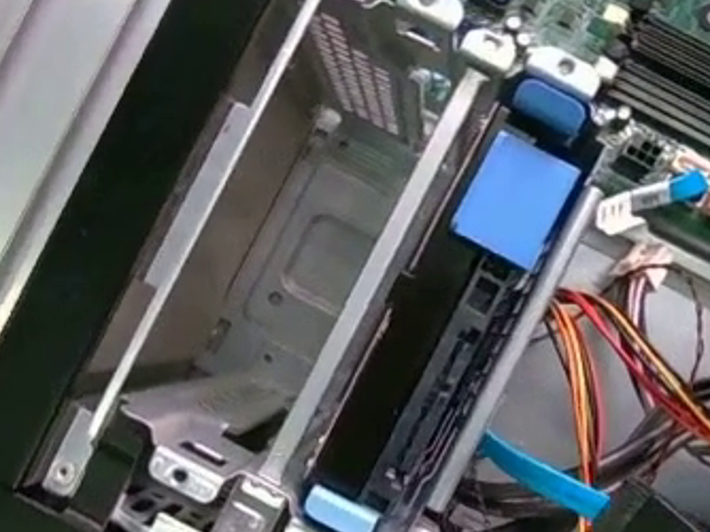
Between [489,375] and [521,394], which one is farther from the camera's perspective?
[521,394]

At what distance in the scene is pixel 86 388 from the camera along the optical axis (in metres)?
0.190

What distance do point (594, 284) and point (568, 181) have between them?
0.515 ft

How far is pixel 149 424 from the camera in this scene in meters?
0.199

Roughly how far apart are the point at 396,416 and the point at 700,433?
0.432ft

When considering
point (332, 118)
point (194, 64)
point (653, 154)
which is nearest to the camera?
point (194, 64)

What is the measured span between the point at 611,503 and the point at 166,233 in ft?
0.361

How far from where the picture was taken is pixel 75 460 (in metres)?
0.190

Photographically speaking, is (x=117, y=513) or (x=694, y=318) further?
(x=694, y=318)

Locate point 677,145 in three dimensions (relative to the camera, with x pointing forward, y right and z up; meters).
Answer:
(0.329, 0.128, 0.048)

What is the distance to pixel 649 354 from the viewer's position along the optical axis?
27.6 cm

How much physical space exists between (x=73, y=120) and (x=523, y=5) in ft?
0.643

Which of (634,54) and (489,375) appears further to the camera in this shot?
(634,54)

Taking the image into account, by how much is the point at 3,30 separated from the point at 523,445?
0.934ft

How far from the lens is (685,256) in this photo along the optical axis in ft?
1.101

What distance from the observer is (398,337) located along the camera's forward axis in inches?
7.82

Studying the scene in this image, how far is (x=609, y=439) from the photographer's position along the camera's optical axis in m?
0.334

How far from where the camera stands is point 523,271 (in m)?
0.195

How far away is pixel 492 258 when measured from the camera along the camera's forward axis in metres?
0.198

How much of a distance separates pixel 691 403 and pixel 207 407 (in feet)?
0.515

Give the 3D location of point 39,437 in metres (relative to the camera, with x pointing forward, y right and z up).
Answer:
(0.185, -0.068, -0.037)

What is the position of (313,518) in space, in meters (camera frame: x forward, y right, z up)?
(0.194, -0.009, -0.059)

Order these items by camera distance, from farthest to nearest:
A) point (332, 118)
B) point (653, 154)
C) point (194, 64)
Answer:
point (332, 118), point (653, 154), point (194, 64)
